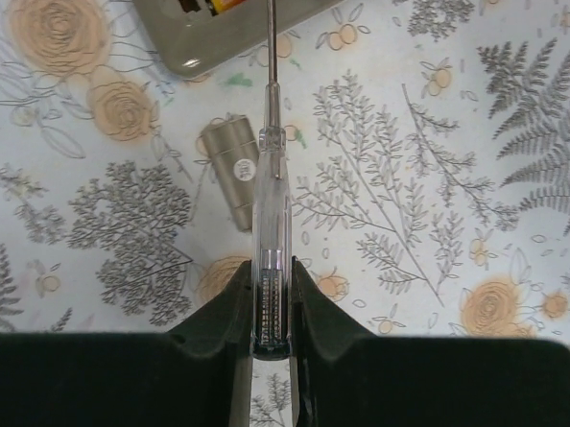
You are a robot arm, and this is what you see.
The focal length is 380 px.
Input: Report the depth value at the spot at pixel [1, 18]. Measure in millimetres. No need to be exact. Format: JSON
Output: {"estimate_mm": 155}
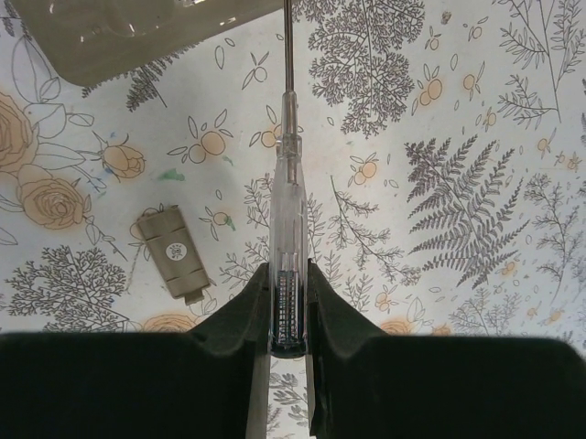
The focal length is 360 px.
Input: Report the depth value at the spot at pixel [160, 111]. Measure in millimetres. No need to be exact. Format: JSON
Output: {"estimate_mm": 170}
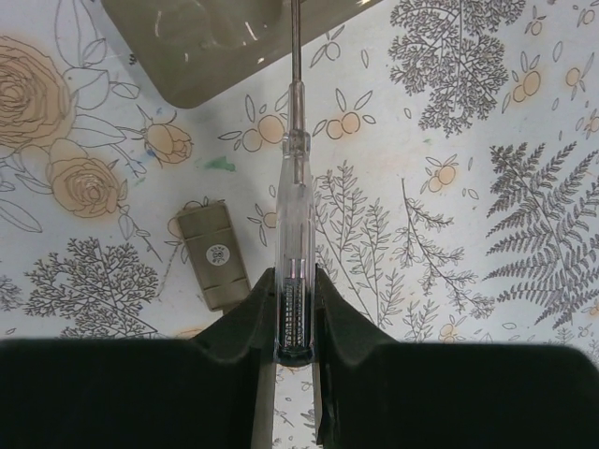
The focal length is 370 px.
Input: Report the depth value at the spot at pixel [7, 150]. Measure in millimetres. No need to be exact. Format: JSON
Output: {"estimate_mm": 142}
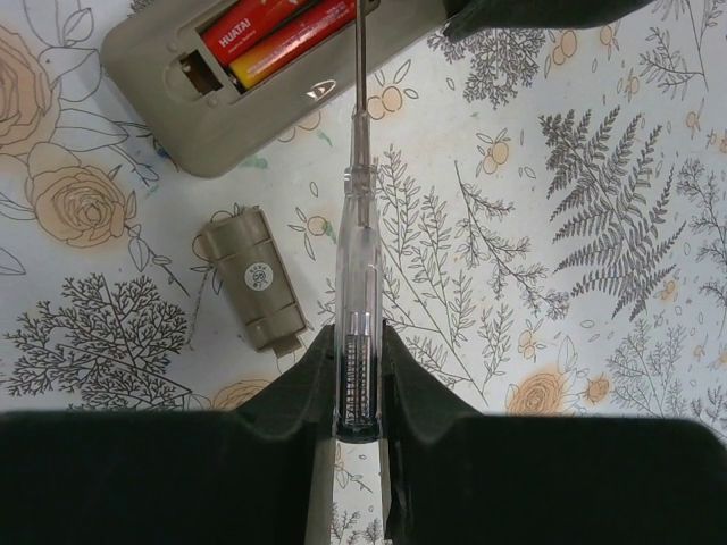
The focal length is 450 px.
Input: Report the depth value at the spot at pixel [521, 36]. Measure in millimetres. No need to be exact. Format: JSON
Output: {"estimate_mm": 193}
